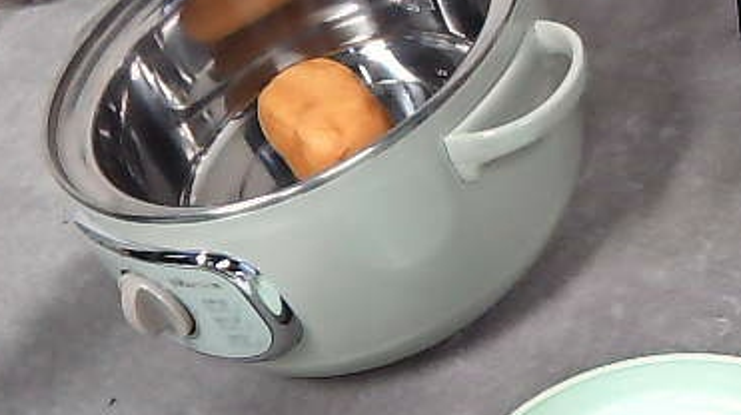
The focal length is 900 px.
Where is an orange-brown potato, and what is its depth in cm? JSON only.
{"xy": [326, 112], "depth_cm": 42.9}
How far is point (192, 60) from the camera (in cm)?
49.4
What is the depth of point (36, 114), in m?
0.717
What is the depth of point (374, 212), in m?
0.355
